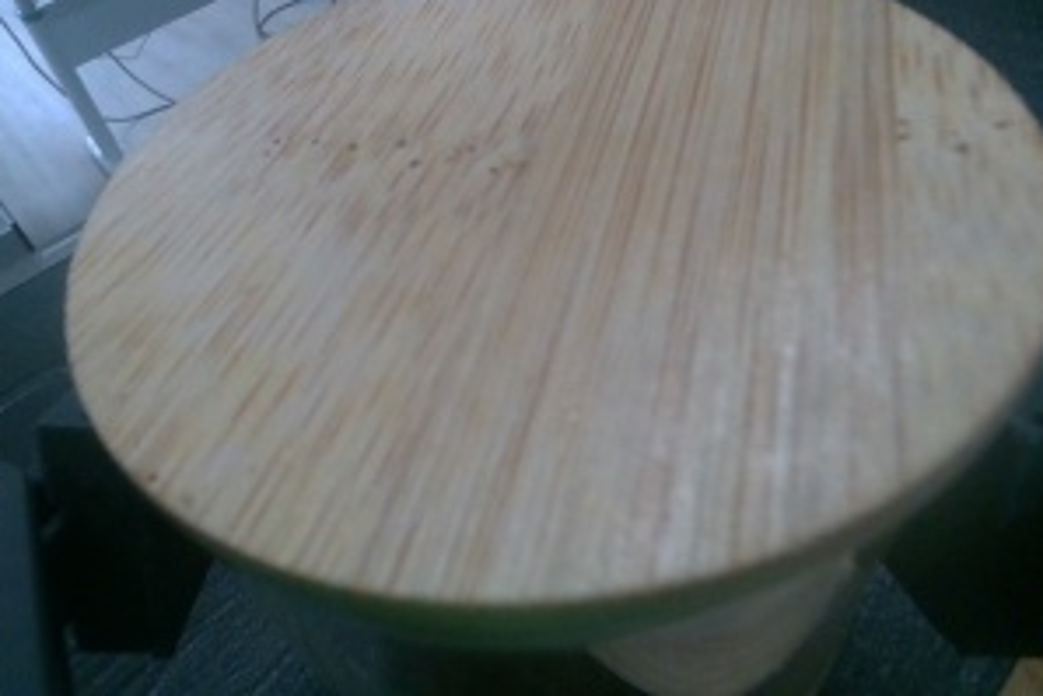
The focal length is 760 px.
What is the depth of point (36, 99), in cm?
209.4
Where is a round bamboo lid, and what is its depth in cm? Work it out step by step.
Pixel: (565, 260)
Opposite edges: (106, 442), (1042, 130)
Size in pixels = sqrt((1042 - 106)^2 + (442 - 130)^2) = 987 px
Real size: about 6.1 cm
Distance = focal length * real size / size in pixels = 760 * 6.1 / 987 = 4.7 cm
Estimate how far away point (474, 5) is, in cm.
6.2
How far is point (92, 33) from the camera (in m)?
1.594
